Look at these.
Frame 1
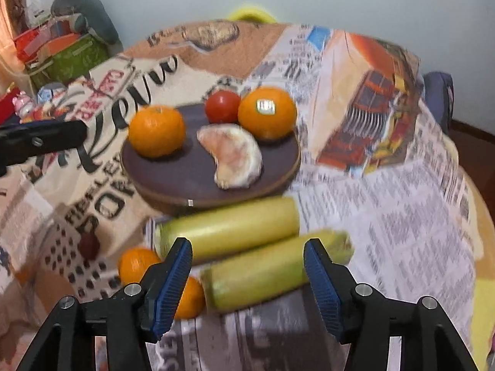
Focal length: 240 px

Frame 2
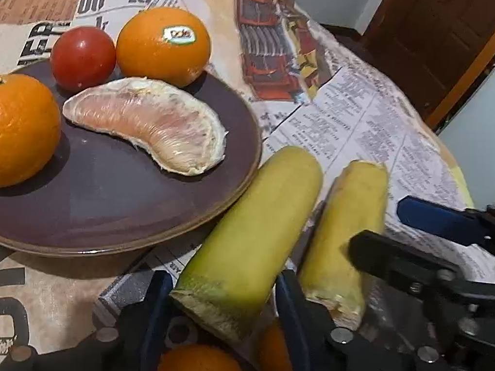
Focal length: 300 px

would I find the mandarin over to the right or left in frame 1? Left.
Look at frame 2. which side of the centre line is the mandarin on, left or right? Left.
